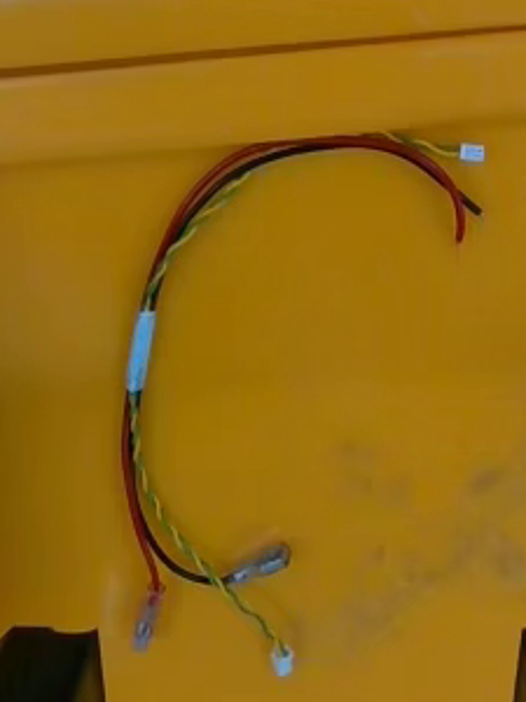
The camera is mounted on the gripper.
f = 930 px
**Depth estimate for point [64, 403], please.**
25.5 cm

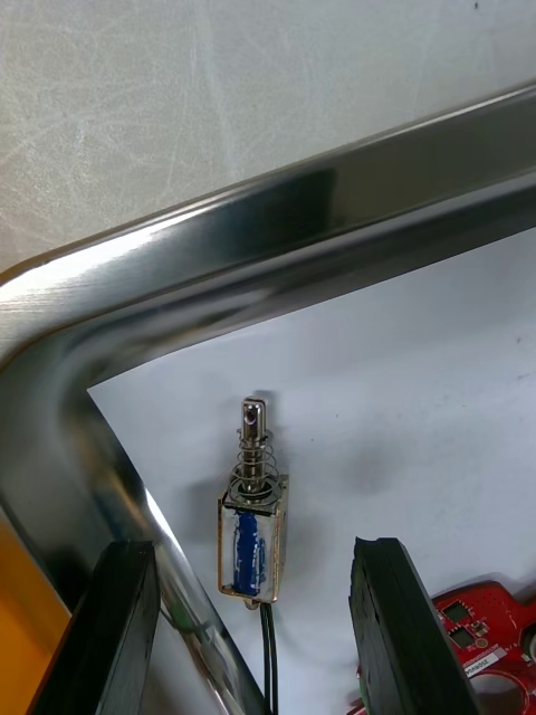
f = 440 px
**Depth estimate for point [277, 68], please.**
8.7 cm

